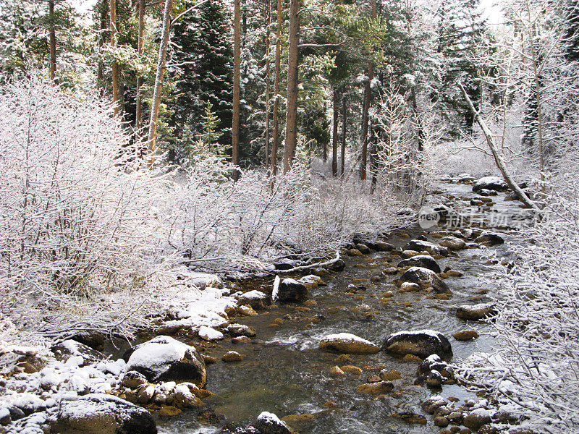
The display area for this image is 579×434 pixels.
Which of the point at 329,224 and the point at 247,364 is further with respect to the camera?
the point at 329,224

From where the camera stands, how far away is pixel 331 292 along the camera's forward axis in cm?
987

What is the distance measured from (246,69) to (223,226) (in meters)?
18.0

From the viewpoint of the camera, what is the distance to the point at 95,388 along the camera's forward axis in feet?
14.9

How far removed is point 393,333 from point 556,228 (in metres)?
3.20

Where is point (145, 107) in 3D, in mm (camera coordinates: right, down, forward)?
(-8464, -6460, 24469)

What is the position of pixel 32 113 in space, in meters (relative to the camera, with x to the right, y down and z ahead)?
(-3.09, -1.24, 5.00)

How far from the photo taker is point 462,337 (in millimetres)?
7094

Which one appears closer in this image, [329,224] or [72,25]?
[329,224]

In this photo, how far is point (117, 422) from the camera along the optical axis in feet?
12.7

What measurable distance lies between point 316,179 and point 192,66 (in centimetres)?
1046

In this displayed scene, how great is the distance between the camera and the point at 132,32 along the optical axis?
16.4 metres

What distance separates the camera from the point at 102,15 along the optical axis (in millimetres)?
17094

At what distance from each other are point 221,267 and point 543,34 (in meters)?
12.1

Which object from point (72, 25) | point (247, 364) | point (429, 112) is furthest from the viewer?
point (429, 112)

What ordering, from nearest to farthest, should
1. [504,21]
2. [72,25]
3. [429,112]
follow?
[504,21]
[72,25]
[429,112]

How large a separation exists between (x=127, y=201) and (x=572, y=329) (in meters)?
5.35

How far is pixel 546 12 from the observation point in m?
12.6

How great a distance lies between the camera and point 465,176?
3672 cm

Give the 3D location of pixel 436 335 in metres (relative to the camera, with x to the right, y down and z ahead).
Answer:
(2.31, 1.87, 6.51)

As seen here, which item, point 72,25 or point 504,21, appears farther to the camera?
point 72,25

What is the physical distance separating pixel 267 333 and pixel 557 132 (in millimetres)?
13375

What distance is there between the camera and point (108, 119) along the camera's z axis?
6750mm
